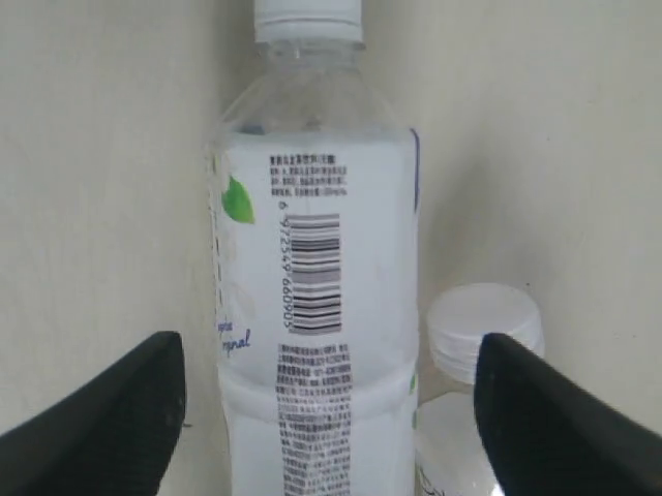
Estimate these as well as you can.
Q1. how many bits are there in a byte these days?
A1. eight bits

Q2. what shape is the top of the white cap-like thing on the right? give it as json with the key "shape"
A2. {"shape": "round"}

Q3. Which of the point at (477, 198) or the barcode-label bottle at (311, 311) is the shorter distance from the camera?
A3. the barcode-label bottle at (311, 311)

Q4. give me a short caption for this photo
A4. labelled bottle between gripper fingers

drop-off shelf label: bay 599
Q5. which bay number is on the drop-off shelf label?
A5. bay 599

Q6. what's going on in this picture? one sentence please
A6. a clear plastic bottle with a white label and a barcode lies on a pale surface between two dark gripper fingers, with a couple of other whitish items at the lower right.

